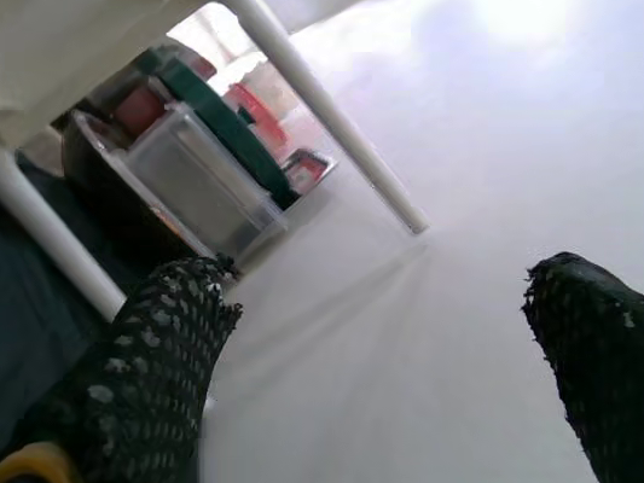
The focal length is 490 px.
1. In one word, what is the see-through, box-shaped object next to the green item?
Container
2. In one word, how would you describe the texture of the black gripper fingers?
Bumpy
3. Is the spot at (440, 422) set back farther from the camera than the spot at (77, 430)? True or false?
True
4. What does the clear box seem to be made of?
It seems to be made of see-through plastic.
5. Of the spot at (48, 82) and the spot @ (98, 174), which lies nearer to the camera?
spot at (48, 82)
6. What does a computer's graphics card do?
It produces the images that are shown on the screen.
